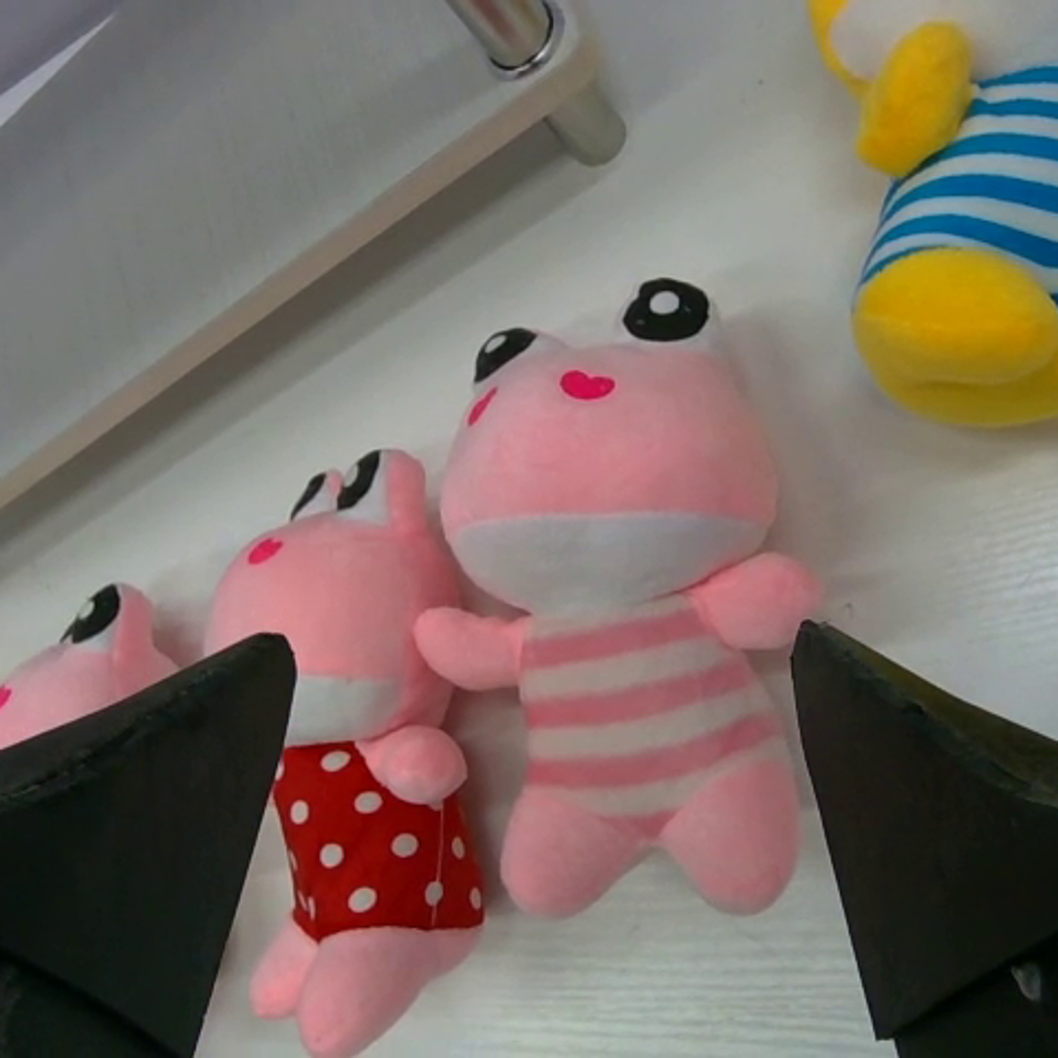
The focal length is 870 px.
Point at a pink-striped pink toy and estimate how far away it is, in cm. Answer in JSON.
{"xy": [613, 479], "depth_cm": 24.3}
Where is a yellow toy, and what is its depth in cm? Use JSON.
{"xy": [1023, 296], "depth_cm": 20.8}
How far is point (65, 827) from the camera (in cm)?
8.3
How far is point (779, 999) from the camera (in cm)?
28.1
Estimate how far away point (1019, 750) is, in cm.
9.0
